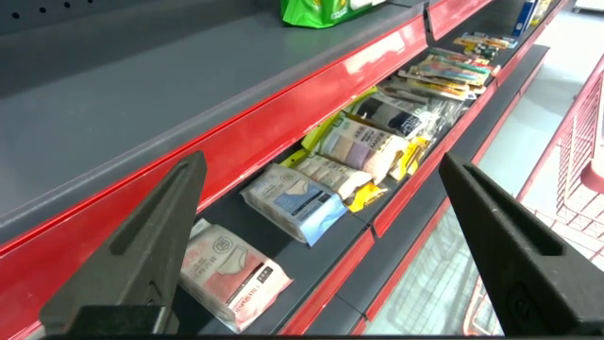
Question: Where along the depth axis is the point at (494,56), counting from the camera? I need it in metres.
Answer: It's roughly 1.231 m from the lens.

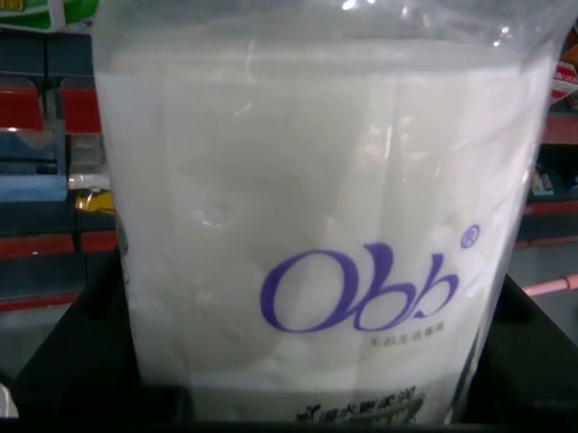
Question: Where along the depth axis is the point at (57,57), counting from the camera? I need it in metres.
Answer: It's roughly 0.293 m from the lens.

